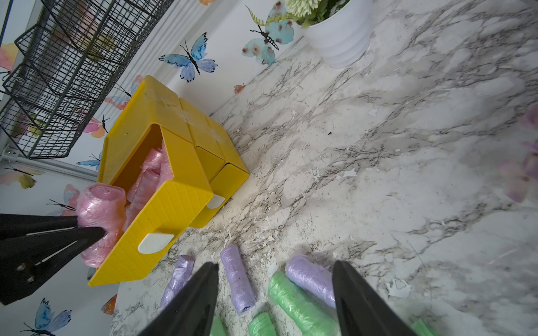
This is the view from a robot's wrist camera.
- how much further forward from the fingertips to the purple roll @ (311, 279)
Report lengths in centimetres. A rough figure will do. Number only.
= 11
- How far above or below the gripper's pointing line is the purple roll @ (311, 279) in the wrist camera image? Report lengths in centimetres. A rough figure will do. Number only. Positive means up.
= -16
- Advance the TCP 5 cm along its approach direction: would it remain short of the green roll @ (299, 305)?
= Yes
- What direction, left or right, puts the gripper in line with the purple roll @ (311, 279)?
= right
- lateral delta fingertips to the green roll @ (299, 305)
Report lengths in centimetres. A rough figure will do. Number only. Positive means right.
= 4
